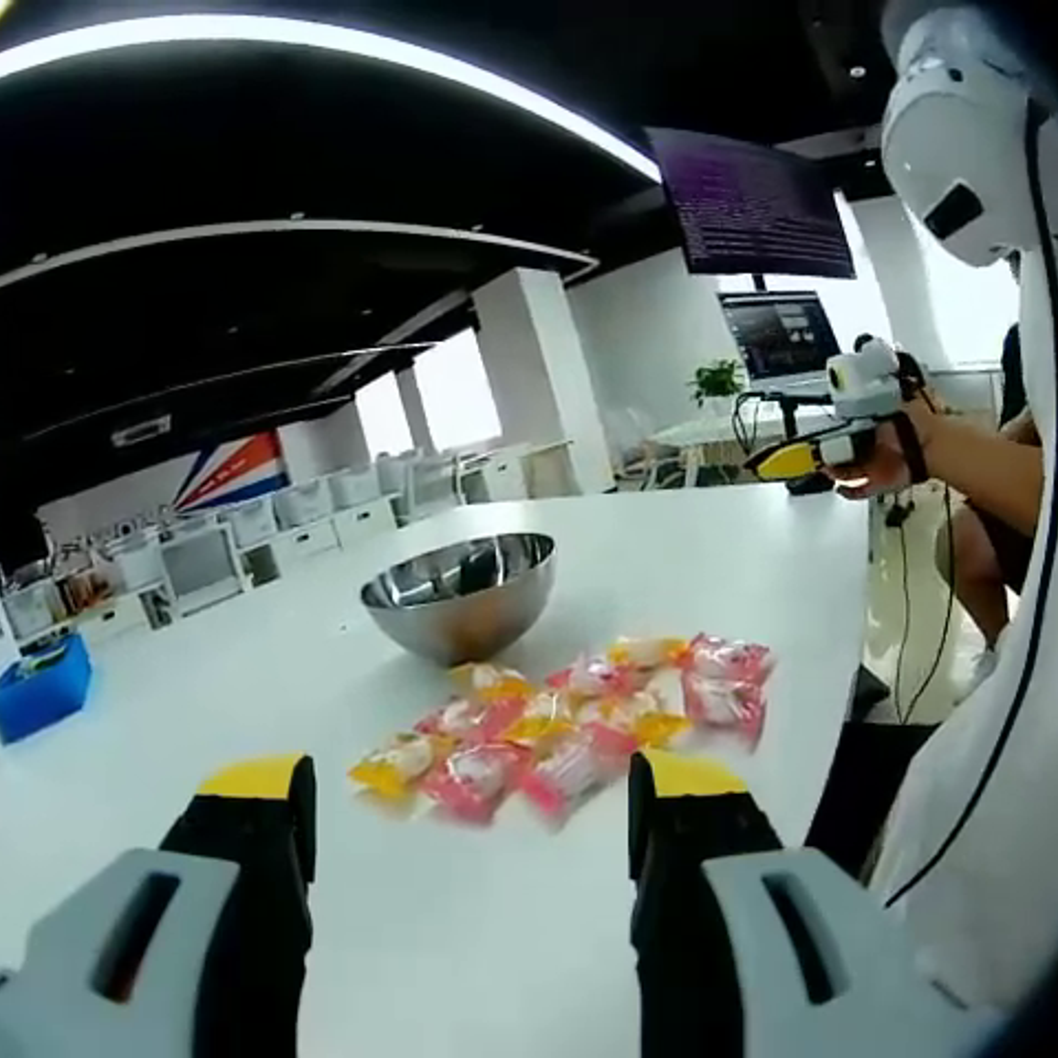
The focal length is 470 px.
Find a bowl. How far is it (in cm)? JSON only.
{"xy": [455, 605], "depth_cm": 36.7}
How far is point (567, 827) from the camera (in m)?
0.214
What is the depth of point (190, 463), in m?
5.712
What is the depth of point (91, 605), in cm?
182.0
